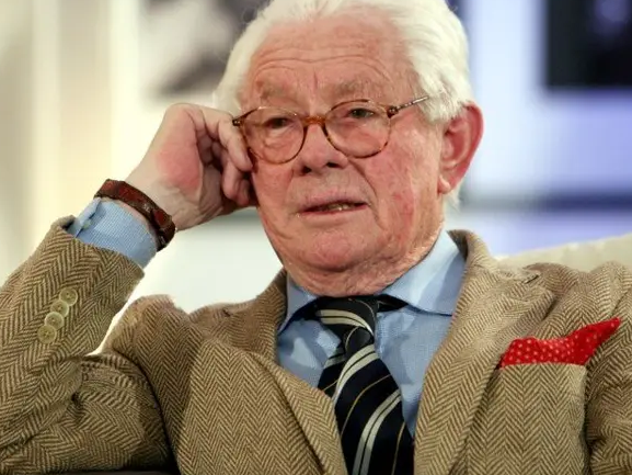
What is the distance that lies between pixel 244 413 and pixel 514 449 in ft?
1.66

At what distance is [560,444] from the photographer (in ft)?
12.1

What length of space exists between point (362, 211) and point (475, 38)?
13.2ft

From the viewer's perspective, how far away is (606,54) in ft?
27.7

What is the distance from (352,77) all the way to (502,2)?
404 centimetres

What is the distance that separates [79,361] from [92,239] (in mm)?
203

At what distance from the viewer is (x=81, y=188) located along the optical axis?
7.75m

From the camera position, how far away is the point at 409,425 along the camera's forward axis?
156 inches

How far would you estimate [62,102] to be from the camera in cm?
773

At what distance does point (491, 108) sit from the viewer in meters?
8.23

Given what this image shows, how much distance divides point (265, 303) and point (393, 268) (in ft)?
0.81

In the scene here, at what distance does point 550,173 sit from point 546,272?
155 inches

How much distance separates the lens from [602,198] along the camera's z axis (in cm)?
836

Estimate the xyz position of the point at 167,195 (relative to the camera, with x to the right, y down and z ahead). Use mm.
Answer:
(-271, -76, 4319)

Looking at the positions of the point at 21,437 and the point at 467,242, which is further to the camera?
the point at 467,242

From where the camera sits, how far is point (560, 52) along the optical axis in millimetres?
8344

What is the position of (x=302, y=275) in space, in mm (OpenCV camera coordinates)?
(-24, 71, 4391)

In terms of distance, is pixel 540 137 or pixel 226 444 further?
pixel 540 137

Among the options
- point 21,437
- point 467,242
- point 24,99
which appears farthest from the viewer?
point 24,99

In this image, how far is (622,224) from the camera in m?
8.37

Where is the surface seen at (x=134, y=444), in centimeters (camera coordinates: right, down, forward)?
(-31, 35, 406)

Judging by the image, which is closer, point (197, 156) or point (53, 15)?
point (197, 156)

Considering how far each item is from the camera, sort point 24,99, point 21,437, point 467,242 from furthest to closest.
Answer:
point 24,99 > point 467,242 > point 21,437
